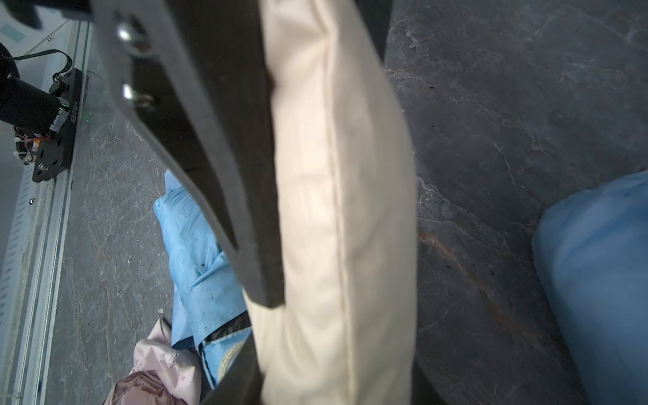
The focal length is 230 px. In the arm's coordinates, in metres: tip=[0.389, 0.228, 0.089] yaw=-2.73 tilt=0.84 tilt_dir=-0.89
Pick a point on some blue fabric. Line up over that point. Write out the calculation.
Blue fabric: at (579, 246)
Where the gripper would land: (350, 306)
Error right in the picture ≈ 0.120 m
Error up in the picture ≈ 0.032 m
Picture right, in the arm's axes = (cos(yaw), sin(yaw)) = (cos(-2.73), sin(-2.73)) = (-0.916, -0.400)
Picture up, in the arm's axes = (-sin(yaw), cos(yaw)) = (0.400, -0.916)
Move = error right * picture right + error up * picture up = 0.120 * (-0.916, -0.400) + 0.032 * (0.400, -0.916) = (-0.097, -0.077) m
Target = tip + move = (0.389, 0.228) + (-0.097, -0.077) = (0.292, 0.151) m
Distance to move = sqrt((-0.097)^2 + (-0.077)^2) = 0.124 m
Already lined up (within 0.02 m)? 0.124 >= 0.02, so no
